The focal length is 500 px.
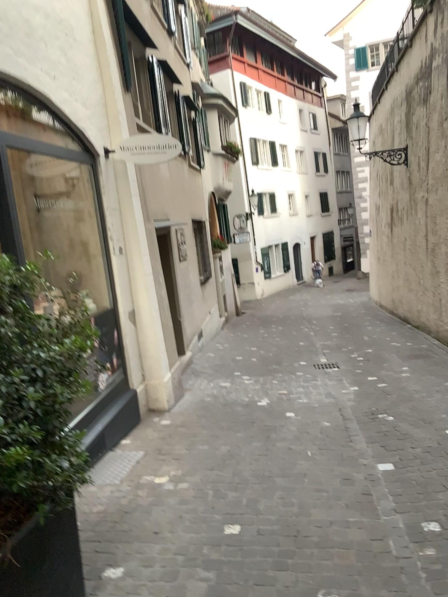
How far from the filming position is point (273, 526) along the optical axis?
284cm

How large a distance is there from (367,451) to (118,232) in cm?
303

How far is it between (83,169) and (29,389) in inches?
133

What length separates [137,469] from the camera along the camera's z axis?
376 centimetres

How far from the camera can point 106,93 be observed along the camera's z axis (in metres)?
4.95

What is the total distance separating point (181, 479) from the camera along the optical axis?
11.6 ft

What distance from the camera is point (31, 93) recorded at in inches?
141

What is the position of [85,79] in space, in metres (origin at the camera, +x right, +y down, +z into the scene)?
(-1.24, -1.97, 4.50)

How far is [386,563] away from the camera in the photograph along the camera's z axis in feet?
8.03

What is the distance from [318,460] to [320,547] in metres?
1.15

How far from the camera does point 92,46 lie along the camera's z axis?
15.5ft

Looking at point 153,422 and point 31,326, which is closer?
point 31,326

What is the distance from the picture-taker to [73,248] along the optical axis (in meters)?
4.92

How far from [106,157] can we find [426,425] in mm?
3798

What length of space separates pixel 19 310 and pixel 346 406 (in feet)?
12.4

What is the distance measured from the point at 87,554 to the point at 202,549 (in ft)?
2.01

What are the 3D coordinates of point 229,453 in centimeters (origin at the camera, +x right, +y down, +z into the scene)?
(4, 123, 398)

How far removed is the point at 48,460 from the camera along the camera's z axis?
1.81 meters

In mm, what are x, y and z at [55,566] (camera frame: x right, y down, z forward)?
(-668, 1059, 1990)
